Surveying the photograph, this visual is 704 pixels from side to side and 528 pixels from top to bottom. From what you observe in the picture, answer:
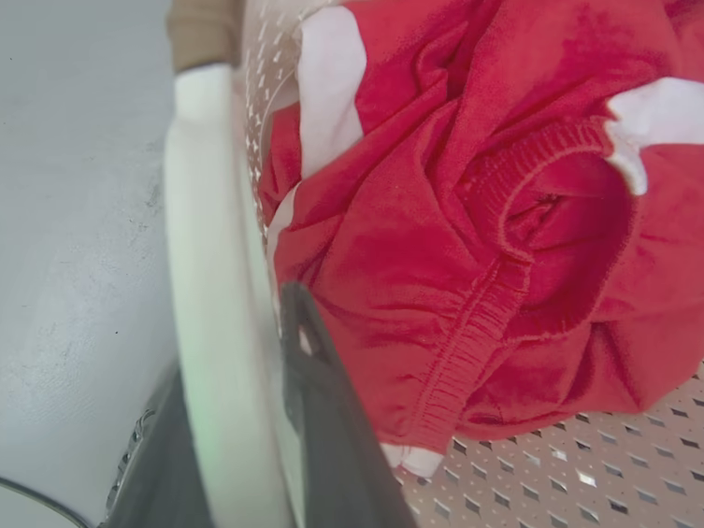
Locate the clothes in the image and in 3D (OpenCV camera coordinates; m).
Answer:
[499, 227], at (0.063, -0.016, 0.214)

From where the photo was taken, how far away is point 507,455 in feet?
0.843

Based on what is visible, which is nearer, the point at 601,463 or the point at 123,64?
the point at 601,463

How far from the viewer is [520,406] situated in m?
0.266

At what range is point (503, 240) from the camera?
0.219m

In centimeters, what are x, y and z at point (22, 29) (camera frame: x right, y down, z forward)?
(-24.3, -17.7, 30.3)

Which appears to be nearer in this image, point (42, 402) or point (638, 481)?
point (638, 481)

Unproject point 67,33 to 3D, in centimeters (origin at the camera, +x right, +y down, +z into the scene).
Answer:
(-21.1, -17.5, 31.2)

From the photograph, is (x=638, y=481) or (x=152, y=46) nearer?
(x=638, y=481)

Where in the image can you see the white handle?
[202, 227]

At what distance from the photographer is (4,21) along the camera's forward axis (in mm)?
298

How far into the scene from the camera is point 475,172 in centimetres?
21.8

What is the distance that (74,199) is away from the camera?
1.100 feet

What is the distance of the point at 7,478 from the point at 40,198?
25.4 centimetres

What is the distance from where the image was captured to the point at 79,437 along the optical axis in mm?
370

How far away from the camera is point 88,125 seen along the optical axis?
328 mm

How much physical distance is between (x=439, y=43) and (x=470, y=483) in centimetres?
21.3

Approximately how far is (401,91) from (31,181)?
0.290 meters

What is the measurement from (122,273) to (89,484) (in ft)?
0.659

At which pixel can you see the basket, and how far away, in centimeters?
(613, 487), 23.5 centimeters
